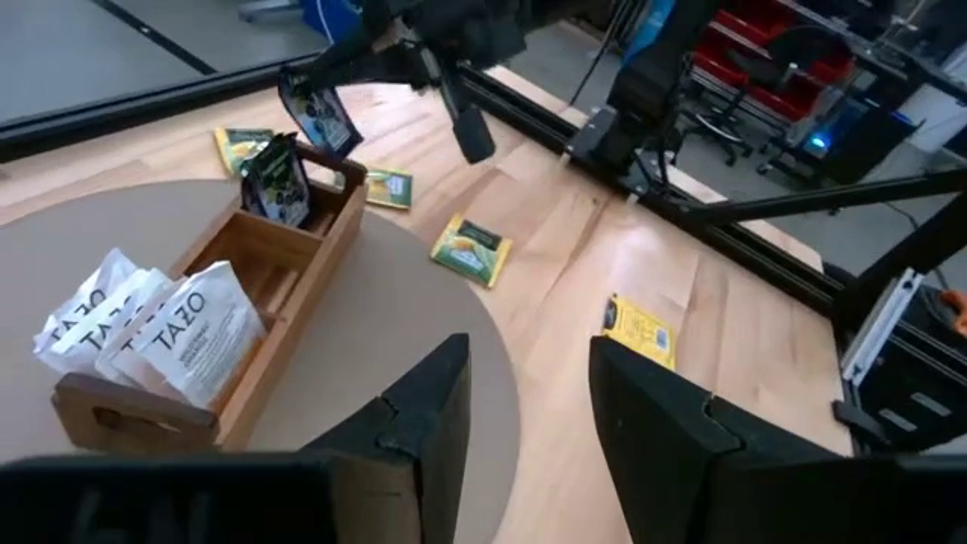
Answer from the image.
As the image shows it, is the wooden tray at (118, 420) left or right of the dark packet at (313, 105)?
left
Does the gripper lie to the left of the yellow packet at (632, 325)?
Yes
For the gripper to move toward the wooden tray at (118, 420), is the correct image-space direction up or down?
down
Does the yellow packet at (632, 325) have to move farther from or closer to the camera to get to the dark packet at (313, 105)?
closer
Which way does the yellow packet at (632, 325) need to move relative to the camera to reach the wooden tray at (118, 420), farther or closer?
closer
Which direction in the image, down or up, should the wooden tray at (118, 420) be moved toward the yellow packet at (632, 325)?
up
Should the gripper move down or up in the image if it needs to back off from the dark packet at (313, 105)?
down
